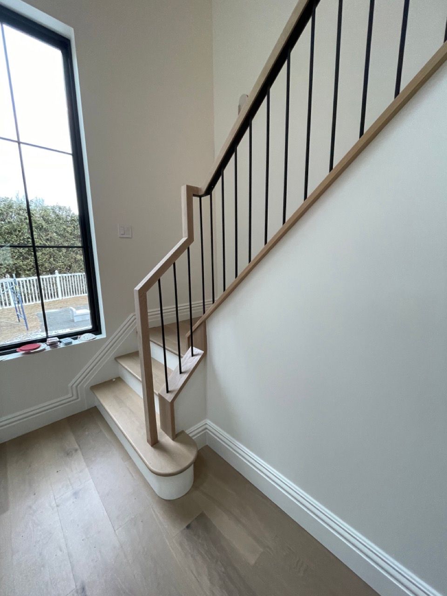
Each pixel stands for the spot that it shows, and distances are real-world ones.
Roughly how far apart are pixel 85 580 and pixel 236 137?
196 cm

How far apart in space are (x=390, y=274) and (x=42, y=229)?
2186 millimetres

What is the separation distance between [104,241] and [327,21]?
2230 mm

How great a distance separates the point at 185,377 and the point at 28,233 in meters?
1.54

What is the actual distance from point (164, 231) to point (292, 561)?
2.37 m

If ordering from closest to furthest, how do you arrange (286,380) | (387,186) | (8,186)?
1. (387,186)
2. (286,380)
3. (8,186)

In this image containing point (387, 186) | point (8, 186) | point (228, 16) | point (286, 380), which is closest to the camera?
point (387, 186)

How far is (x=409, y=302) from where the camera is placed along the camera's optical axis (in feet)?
2.33

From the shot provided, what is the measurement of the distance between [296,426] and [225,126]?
2.75 metres

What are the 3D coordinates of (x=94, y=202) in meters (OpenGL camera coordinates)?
(-1.04, 0.77, -1.85)

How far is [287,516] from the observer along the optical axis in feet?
3.81

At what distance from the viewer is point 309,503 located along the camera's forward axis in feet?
3.51

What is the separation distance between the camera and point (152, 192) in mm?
2154

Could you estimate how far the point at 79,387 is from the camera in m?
1.90

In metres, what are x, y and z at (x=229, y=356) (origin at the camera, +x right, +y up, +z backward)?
(0.03, -0.34, -1.33)

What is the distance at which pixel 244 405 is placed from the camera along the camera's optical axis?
1307mm

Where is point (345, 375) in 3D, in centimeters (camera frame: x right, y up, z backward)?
(46, -29, -88)

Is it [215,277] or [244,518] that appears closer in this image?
[244,518]

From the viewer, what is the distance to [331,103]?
1627 millimetres

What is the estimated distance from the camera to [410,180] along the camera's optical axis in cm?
66

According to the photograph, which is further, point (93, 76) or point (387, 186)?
point (93, 76)

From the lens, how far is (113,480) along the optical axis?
1.33 m

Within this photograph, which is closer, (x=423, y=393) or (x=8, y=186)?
(x=423, y=393)
